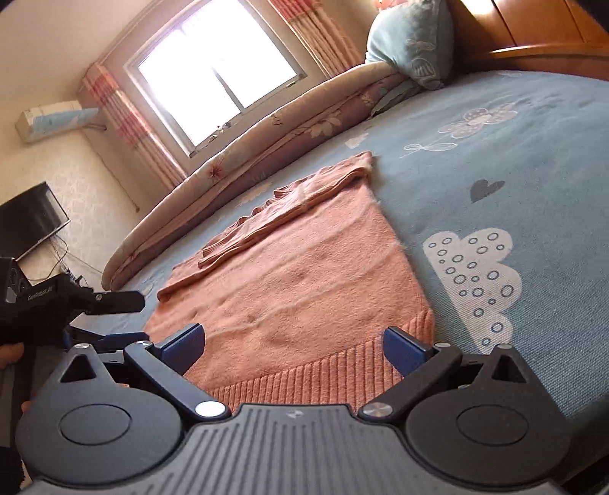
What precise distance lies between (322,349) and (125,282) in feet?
5.068

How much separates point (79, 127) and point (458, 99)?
3246 mm

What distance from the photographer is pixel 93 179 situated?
7.067 feet

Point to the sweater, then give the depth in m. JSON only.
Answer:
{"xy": [304, 282], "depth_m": 0.297}

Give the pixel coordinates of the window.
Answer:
(217, 72)

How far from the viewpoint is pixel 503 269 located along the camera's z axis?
15.8cm

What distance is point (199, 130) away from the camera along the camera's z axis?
2.586m

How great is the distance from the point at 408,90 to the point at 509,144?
2.555ft

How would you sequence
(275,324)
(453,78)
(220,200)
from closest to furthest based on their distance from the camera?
(275,324) → (453,78) → (220,200)

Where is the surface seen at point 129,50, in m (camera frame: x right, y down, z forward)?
(-1.718, -2.201, 1.967)

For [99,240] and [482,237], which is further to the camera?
[99,240]

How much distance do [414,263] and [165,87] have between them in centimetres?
315.4

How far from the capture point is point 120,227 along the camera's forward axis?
7.506ft

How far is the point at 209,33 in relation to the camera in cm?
202.7

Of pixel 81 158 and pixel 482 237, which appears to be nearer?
pixel 482 237

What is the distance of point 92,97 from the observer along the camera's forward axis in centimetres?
210.5

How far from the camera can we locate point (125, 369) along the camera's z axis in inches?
3.03

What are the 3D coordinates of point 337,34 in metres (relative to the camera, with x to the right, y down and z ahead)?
(0.362, -1.882, 1.779)

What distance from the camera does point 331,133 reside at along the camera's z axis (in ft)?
3.263
